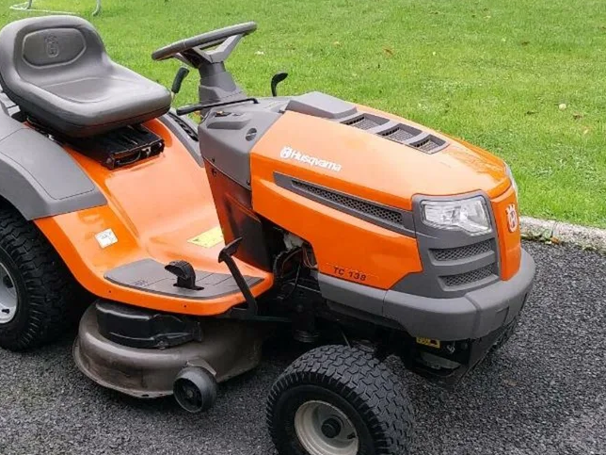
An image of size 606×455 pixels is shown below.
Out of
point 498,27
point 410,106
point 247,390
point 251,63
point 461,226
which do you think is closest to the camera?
point 461,226

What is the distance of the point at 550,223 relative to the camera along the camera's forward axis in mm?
4678

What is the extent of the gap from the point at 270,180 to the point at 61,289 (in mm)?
1089

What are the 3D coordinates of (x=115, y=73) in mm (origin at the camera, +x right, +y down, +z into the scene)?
(-831, -683, 3752)

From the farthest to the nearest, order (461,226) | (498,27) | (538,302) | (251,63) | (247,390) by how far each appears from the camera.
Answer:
(498,27) > (251,63) > (538,302) > (247,390) > (461,226)

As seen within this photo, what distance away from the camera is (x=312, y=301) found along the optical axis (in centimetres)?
288

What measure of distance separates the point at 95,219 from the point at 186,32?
5979mm

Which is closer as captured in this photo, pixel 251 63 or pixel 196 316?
pixel 196 316

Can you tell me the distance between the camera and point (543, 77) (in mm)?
7268

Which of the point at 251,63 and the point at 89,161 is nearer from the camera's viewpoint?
the point at 89,161

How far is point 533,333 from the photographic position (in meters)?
3.79

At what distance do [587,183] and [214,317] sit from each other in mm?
2917

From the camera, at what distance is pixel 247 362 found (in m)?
3.16

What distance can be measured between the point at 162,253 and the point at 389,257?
1035 millimetres

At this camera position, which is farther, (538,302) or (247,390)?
(538,302)

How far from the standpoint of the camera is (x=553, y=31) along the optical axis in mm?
8922

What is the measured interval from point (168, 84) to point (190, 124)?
3286 millimetres

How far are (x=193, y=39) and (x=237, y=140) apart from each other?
1.63 ft

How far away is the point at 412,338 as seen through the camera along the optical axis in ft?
9.21

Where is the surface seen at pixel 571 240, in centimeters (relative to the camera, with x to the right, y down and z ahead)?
(139, 7, 460)

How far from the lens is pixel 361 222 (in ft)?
8.58

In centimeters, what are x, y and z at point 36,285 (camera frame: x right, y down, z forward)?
(-104, 23, 327)

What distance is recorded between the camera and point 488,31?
899 centimetres
